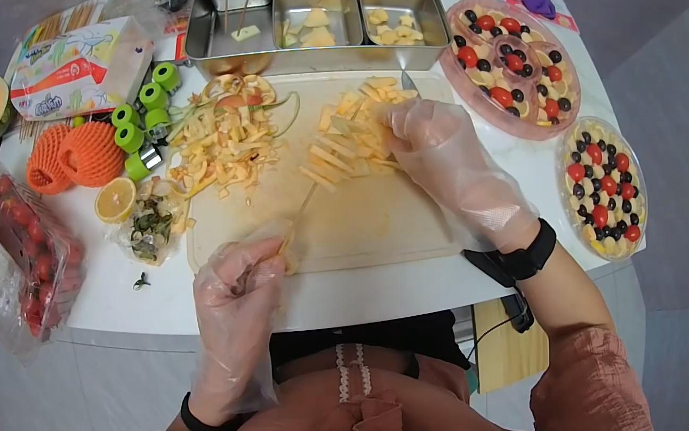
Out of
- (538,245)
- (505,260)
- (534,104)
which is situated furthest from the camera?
(534,104)

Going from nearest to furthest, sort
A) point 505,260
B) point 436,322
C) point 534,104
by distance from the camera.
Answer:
1. point 505,260
2. point 534,104
3. point 436,322

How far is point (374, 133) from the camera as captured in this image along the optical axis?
1.177 feet

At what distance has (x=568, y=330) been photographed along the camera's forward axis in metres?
0.271

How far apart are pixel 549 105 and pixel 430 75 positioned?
7.83 inches

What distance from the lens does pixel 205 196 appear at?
346 mm

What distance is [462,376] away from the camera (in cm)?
41.5

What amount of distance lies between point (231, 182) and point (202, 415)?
0.248m

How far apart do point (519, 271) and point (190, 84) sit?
0.452 metres

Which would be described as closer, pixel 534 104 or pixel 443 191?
pixel 443 191

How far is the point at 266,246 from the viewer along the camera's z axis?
10.19 inches

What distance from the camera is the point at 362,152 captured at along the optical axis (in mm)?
359

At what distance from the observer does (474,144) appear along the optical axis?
28.8 cm

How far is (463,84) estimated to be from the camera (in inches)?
15.36

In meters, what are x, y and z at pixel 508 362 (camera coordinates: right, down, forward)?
(0.371, 0.336, 0.626)

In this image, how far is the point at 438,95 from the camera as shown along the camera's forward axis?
0.394 metres

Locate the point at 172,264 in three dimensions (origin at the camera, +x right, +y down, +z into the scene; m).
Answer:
(-0.193, 0.057, 0.334)

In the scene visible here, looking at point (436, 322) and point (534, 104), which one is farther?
point (436, 322)

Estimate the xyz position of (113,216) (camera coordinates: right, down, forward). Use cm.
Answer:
(-25.0, 0.4, 29.4)

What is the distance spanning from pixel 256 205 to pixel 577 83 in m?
0.526

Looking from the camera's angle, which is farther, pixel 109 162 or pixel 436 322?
pixel 436 322

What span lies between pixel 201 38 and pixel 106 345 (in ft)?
3.719

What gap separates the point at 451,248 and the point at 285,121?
0.239m
